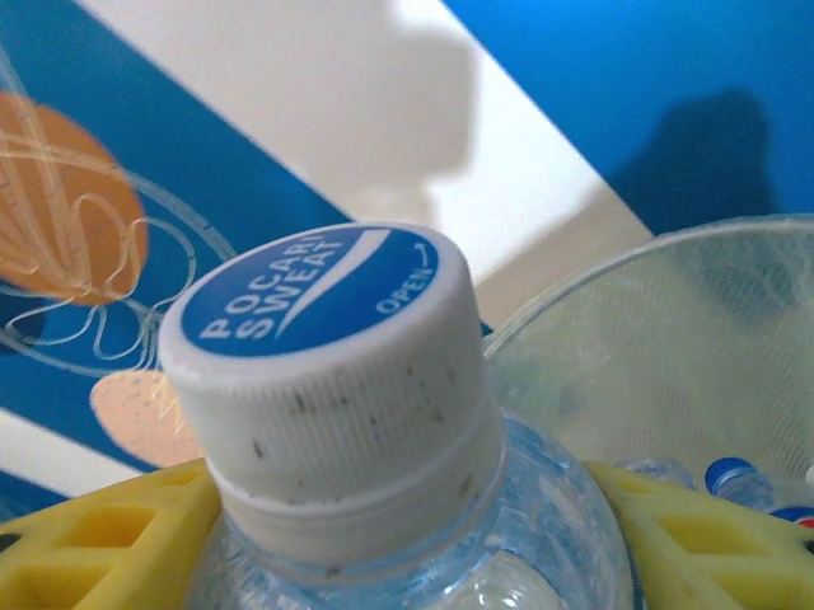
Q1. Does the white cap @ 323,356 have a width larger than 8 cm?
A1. No.

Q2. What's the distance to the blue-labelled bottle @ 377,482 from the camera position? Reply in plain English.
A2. The camera is separated from the blue-labelled bottle @ 377,482 by 56 mm.

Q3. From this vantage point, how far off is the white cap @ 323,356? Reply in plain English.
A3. From where the picture was taken, the white cap @ 323,356 is about 53 mm away.

